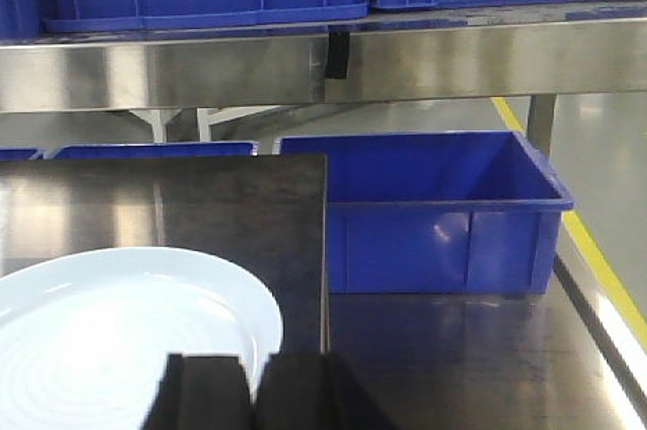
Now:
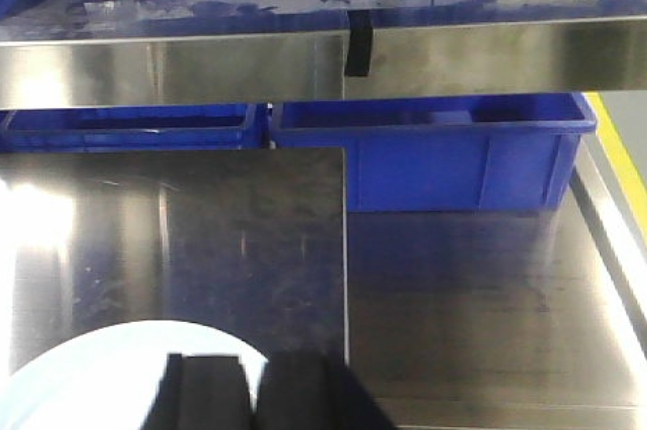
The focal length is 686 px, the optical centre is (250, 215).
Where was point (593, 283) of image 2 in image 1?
[585, 358]
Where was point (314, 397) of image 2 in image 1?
on the gripper
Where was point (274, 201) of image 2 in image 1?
[258, 185]
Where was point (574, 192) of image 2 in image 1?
[560, 280]
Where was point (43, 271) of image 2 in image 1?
[30, 231]
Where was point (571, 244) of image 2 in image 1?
[560, 323]
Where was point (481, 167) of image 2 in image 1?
[466, 245]
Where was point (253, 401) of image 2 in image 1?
on the gripper
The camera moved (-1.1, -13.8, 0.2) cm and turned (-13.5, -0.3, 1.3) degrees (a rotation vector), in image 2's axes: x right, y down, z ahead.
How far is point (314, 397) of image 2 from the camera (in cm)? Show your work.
Same point in image 1: it moves with the camera, so can't triangulate
Depth by eye ≈ 9.8 cm
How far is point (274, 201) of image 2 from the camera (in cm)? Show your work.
Same point in image 1: (258, 185)
Lens distortion: small
Without the rotation = (258, 185) rotated by (13.5, 0.3, -1.3) degrees = (259, 18)
Parallax in y = 18 - 201 = -183 px
Pixels from centre = 18 - 215 = -197 px
Depth = (focal length * move down - pixels from centre * move ahead) / parallax = (686 * (-13.8) - (-197) * 0.2) / (-183) = (-9466.8 - (-39.4)) / (-183) = -9427.4 / (-183) = 51.5 cm
